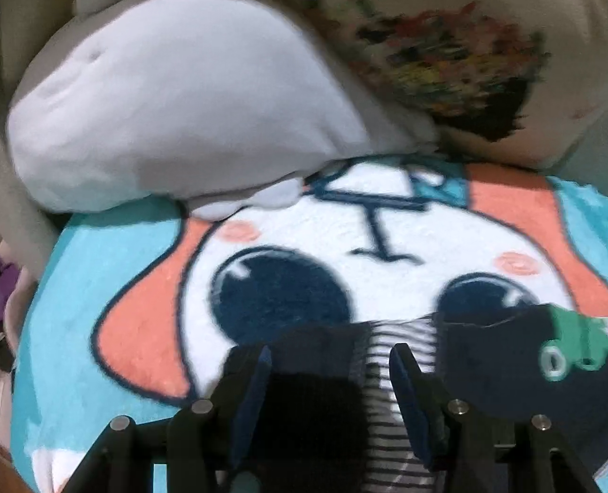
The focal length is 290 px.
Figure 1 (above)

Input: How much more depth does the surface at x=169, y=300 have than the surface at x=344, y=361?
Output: roughly 0.066 metres
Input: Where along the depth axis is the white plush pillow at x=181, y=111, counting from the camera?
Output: roughly 0.177 metres
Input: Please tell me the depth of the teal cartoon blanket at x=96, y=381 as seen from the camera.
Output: roughly 0.173 metres
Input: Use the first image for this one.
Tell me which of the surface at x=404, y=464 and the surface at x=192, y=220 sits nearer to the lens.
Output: the surface at x=404, y=464
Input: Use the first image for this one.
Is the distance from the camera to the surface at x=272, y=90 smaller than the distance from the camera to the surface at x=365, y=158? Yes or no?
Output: yes
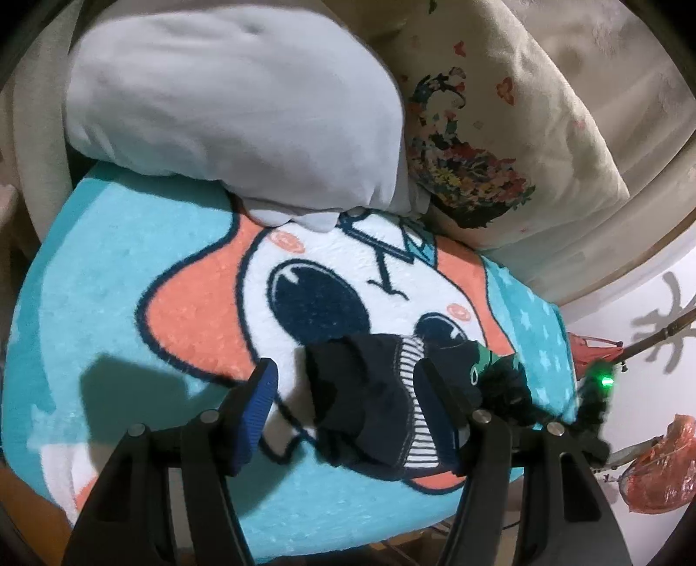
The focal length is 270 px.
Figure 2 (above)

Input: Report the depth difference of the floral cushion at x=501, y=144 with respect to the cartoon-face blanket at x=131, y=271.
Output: roughly 0.037 metres
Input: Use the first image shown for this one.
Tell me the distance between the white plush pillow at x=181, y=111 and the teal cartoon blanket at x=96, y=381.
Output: roughly 0.216 metres
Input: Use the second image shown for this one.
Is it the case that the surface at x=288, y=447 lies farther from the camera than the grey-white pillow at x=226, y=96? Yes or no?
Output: yes
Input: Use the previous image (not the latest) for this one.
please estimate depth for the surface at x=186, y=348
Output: roughly 0.190 metres
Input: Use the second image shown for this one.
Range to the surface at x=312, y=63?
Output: roughly 0.143 metres
